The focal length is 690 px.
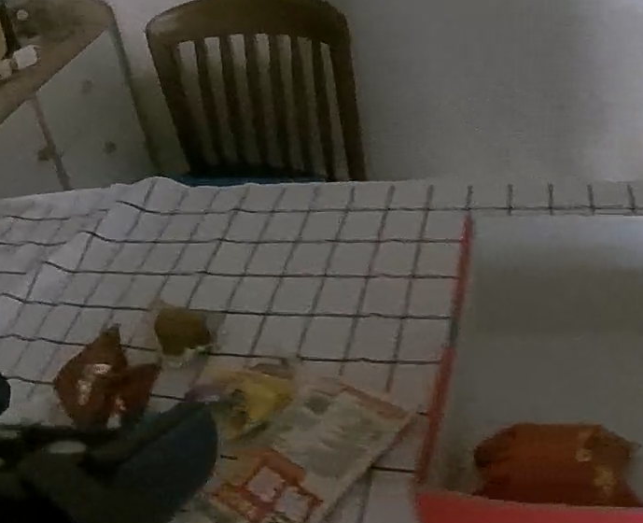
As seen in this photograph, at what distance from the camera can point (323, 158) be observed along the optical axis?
1323 millimetres

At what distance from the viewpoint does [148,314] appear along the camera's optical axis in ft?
1.98

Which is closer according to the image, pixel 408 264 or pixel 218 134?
pixel 408 264

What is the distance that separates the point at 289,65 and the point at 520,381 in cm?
93.1

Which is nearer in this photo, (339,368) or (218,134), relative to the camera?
(339,368)

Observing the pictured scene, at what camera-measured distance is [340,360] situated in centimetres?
51.8

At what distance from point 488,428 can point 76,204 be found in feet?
1.81

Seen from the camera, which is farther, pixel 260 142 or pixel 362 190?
pixel 260 142

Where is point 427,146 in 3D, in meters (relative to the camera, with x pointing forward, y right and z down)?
(1.369, 0.210, -0.231)

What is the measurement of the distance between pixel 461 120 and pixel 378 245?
77.6cm

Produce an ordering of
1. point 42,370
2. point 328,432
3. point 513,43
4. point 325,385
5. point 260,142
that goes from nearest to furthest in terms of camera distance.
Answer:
point 328,432 < point 325,385 < point 42,370 < point 513,43 < point 260,142

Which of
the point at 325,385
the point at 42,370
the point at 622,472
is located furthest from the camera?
the point at 42,370

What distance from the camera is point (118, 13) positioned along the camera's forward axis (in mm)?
1322

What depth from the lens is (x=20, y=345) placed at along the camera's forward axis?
0.61 m

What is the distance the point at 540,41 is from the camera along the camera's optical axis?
1170mm

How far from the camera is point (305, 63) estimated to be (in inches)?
48.36

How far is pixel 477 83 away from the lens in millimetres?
1255

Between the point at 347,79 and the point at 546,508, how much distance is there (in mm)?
981

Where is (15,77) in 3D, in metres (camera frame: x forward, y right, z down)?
(1.141, -0.564, -0.320)

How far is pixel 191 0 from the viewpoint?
4.172 ft

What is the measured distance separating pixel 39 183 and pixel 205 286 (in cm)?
65.4

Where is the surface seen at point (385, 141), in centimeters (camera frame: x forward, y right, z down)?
(138.3, 12.7, -24.1)

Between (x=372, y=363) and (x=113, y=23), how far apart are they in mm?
1092
